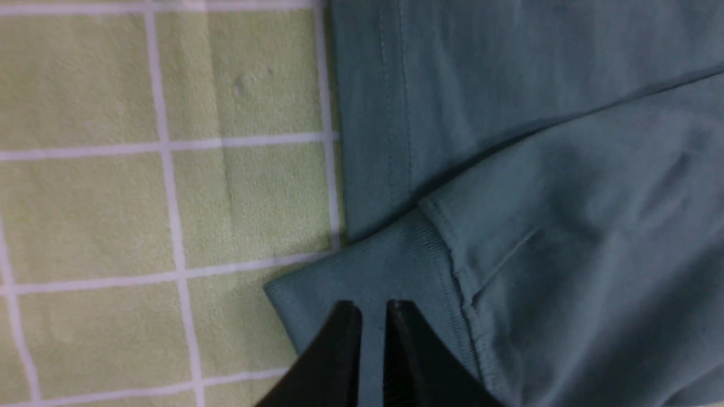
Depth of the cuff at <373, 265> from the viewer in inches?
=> Somewhere near 6.6 inches.
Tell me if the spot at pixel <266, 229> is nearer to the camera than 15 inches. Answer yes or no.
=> yes
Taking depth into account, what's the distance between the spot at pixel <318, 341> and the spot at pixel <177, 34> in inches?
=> Around 4.0 inches.
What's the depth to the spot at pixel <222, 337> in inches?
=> The camera is 6.4 inches from the spot at pixel <222, 337>.
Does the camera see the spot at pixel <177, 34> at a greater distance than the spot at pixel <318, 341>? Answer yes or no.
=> yes
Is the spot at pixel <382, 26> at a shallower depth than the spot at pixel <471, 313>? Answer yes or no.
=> yes
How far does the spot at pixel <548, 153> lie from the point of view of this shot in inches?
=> 6.7 inches from the camera.
